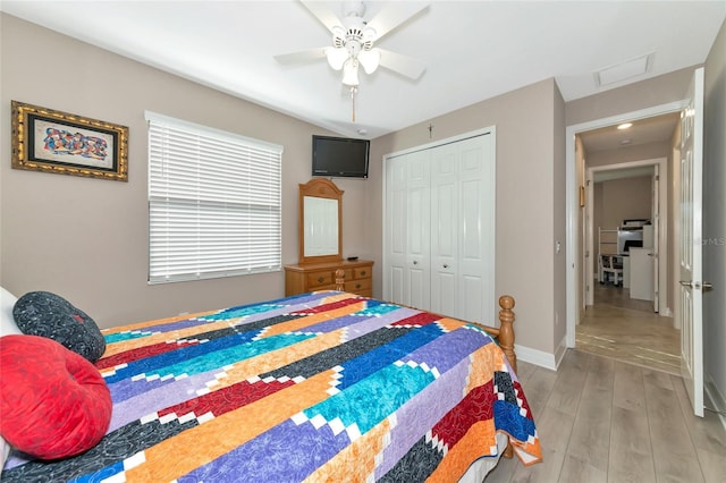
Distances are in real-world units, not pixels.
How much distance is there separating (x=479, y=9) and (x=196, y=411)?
2495mm

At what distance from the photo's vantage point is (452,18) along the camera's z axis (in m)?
1.93

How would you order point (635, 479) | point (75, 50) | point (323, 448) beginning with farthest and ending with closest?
point (75, 50) → point (635, 479) → point (323, 448)

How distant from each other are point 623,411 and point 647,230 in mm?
5851

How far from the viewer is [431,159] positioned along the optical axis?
3.61 meters

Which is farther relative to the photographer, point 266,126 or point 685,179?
point 266,126

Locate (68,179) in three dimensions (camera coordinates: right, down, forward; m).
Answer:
(-2.12, -0.45, 2.12)

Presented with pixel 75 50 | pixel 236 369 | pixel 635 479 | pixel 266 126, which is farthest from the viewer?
pixel 266 126

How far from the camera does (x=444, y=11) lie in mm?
1864

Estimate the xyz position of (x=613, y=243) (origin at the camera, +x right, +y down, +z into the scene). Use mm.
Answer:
(6299, 43, 7426)

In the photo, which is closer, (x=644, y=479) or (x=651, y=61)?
(x=644, y=479)

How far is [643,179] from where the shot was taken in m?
6.93

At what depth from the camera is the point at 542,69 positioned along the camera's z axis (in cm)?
253

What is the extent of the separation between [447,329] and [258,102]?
117 inches

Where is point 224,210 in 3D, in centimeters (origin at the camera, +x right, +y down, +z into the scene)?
(-140, -31, 297)

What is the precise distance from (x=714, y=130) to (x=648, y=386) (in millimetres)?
1987

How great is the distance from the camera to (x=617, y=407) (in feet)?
6.84

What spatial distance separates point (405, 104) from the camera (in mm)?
3201

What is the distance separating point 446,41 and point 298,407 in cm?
246

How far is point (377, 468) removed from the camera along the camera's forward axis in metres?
0.85

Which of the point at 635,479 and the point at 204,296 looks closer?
the point at 635,479

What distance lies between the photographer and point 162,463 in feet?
2.16

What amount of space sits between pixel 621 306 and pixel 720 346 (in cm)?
334
